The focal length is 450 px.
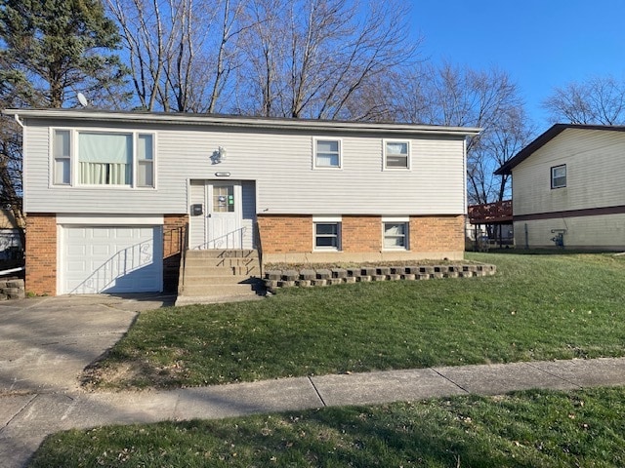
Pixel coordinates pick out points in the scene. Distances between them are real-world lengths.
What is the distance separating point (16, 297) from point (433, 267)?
1095cm

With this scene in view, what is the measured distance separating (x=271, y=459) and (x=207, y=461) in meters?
0.45

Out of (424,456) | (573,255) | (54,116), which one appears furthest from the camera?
(573,255)

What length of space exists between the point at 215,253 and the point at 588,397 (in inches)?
383

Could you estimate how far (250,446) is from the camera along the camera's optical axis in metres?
3.36

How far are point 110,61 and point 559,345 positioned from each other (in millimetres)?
23971

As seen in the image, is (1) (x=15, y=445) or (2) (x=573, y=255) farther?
(2) (x=573, y=255)

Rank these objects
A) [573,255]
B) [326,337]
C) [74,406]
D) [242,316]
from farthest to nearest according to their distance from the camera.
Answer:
1. [573,255]
2. [242,316]
3. [326,337]
4. [74,406]

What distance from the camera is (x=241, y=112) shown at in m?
27.8

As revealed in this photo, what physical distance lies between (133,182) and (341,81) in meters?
15.8

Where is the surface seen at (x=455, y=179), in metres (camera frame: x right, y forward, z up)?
(4.60, 14.45, 1.74)

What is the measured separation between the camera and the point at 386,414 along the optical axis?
3924 mm

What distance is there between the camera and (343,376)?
503cm

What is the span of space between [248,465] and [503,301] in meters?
7.26

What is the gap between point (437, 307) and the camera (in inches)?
336

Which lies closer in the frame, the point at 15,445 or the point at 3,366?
the point at 15,445

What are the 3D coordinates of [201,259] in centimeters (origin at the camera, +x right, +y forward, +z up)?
(-299, 1212, -70)

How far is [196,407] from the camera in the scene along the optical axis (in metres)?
4.20

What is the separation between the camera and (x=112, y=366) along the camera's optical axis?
5.44 metres

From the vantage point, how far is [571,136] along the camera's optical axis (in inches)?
877

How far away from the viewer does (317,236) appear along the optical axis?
13.8m

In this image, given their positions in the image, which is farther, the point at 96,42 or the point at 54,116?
the point at 96,42

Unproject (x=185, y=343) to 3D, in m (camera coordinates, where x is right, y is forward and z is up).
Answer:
(-1.78, 6.29, -1.54)
